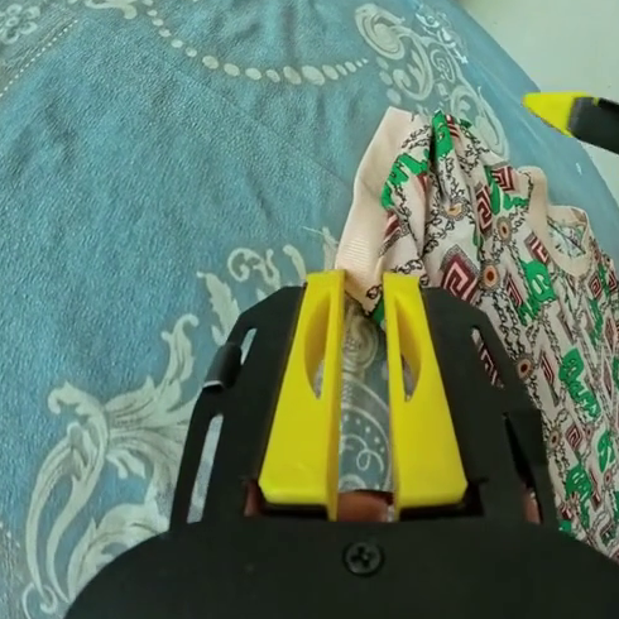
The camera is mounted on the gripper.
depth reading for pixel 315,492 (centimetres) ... 6.3
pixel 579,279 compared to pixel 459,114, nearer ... pixel 459,114
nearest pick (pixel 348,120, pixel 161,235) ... pixel 161,235
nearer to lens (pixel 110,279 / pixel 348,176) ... pixel 110,279
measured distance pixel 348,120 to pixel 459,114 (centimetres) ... 20.7
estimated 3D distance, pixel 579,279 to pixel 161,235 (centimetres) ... 56.0
